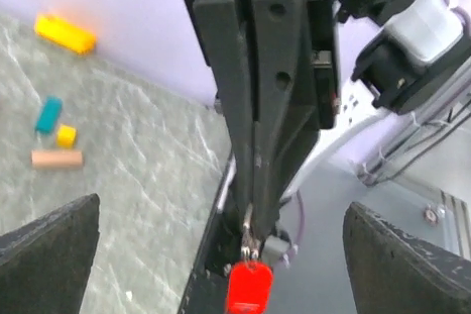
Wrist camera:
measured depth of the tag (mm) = 222
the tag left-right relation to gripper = right
